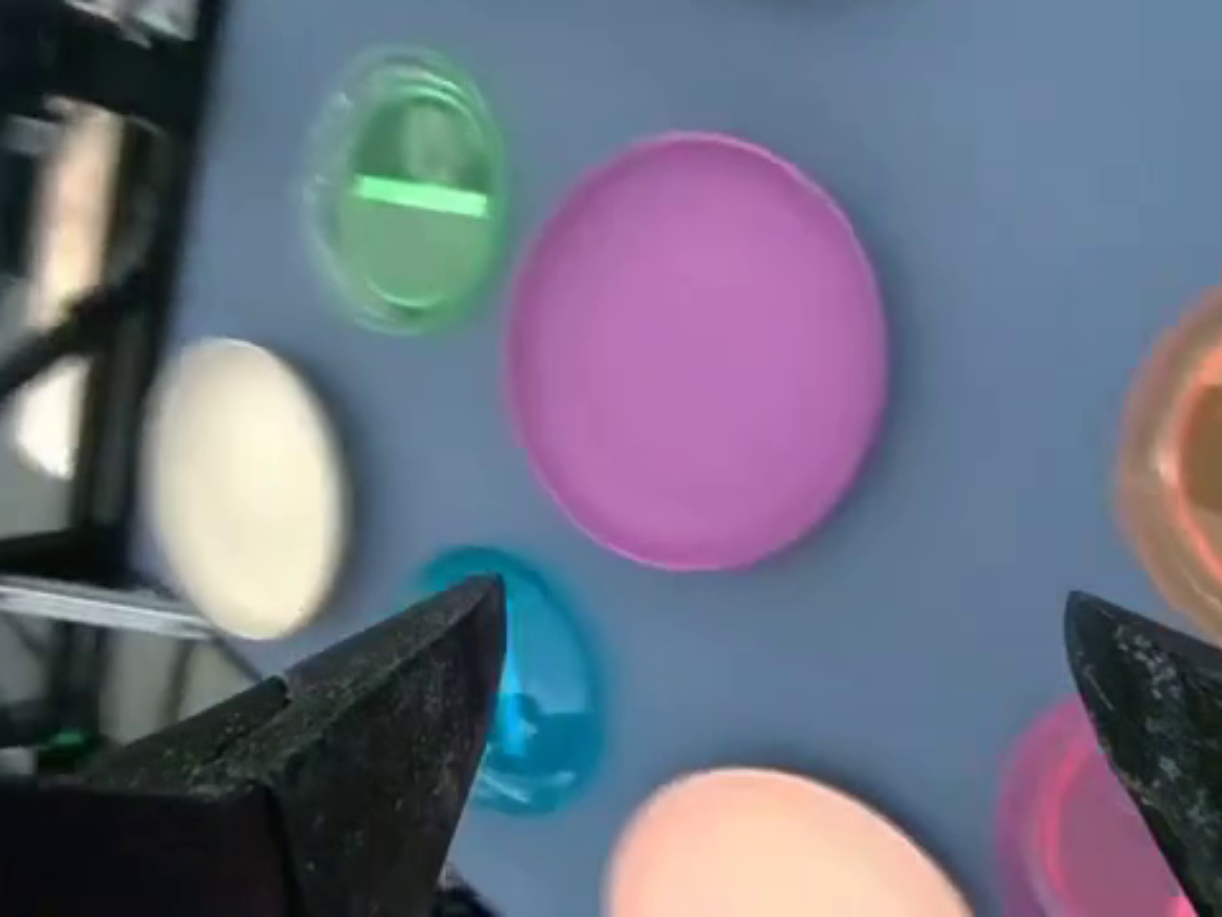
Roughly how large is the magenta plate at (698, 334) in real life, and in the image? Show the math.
Physical size ~ 19.4 cm
Edges: (696, 133), (696, 569)
Size in the image = 569 - 133 = 436 px
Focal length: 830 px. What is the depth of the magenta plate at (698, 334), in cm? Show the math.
Depth = focal length * physical size / size in the image = 830 * 19.4 / 436 = 36.9 cm
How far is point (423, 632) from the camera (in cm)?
8.7
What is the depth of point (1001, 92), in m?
0.32
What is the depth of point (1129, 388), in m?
0.31
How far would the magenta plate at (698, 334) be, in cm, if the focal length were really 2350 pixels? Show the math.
Depth = focal length * physical size / size in the image = 2350 * 19.4 / 436 = 104.6 cm
